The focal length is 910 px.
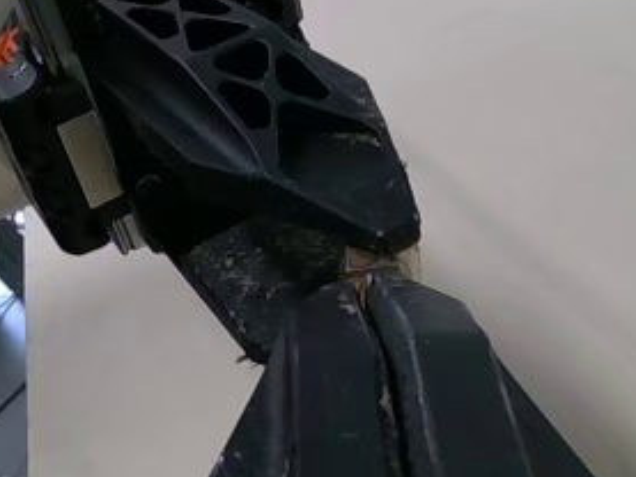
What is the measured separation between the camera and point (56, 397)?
0.32 meters

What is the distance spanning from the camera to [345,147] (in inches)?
4.68

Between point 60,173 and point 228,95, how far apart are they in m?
0.06

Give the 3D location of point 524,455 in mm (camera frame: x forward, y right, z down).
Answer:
(67, 15, 16)

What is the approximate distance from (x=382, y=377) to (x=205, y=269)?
0.311 feet

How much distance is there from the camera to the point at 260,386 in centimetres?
7.6

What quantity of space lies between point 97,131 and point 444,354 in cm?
10.1

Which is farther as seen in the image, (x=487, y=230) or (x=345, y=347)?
(x=487, y=230)

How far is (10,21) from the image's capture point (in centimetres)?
16.6

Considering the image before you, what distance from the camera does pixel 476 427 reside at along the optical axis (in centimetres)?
6.8

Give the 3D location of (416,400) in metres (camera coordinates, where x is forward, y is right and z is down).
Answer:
(0.070, 0.008, 0.012)

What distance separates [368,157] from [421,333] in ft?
0.15

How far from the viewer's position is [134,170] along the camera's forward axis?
0.543 ft

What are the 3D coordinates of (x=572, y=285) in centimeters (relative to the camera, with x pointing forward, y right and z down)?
(25.8, 7.2, 1.3)

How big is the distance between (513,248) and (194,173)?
0.581 ft

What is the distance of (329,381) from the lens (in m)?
0.07

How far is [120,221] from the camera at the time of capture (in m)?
0.17

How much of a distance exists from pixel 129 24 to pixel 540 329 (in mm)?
157

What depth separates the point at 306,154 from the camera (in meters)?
0.12
